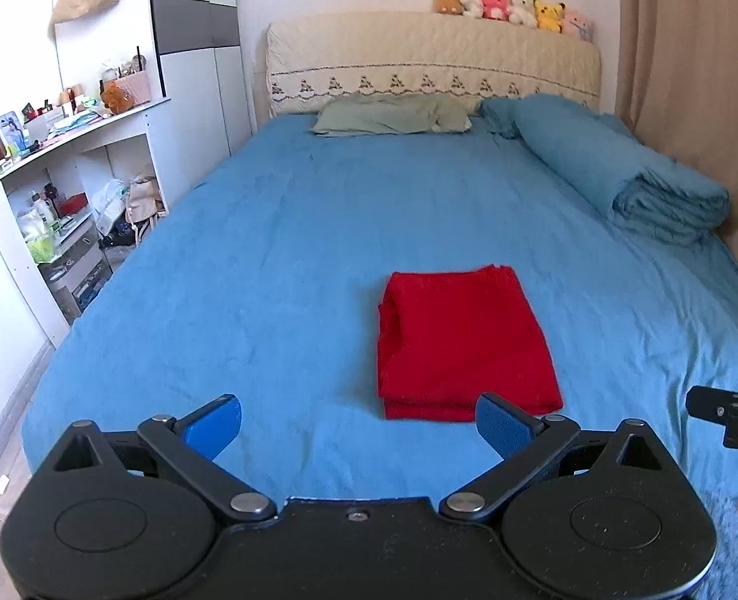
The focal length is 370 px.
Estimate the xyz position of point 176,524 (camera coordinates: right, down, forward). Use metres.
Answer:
(-0.033, 0.039, 0.048)

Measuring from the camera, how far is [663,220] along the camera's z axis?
0.77m

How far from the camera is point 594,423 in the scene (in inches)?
15.43

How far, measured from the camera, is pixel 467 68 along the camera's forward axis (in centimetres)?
163.9

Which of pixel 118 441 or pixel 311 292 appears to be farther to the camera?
pixel 311 292

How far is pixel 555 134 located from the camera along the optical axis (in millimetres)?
1045

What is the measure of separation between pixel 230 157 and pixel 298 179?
1.309 feet

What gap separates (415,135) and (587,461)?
1.54m

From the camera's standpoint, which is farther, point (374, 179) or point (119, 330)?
point (374, 179)

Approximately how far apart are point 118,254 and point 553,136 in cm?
165.6

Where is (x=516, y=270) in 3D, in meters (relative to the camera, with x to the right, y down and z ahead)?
(0.279, -0.057, 0.655)

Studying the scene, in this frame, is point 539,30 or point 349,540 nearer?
point 349,540

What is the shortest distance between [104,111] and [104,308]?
80.6 centimetres

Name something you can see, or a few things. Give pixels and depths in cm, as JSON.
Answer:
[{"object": "blue bed", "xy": [274, 268], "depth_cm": 67.2}, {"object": "folded blue duvet", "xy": [622, 170], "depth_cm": 73.8}, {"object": "red garment", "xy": [460, 339], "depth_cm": 50.4}, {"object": "green pillow", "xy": [392, 116], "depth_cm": 146.2}]

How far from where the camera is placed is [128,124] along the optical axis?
2.947ft

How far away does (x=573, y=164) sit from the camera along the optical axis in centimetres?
92.8

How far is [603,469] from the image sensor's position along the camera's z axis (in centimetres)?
6.3

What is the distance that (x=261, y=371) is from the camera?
1.564ft
